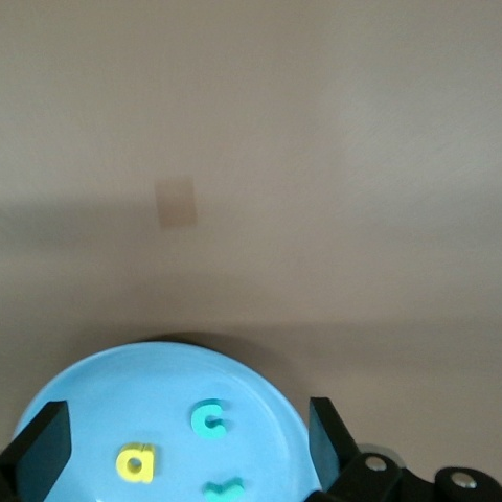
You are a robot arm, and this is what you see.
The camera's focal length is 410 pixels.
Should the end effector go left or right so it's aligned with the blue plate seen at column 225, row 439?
right

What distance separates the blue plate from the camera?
27.1 cm

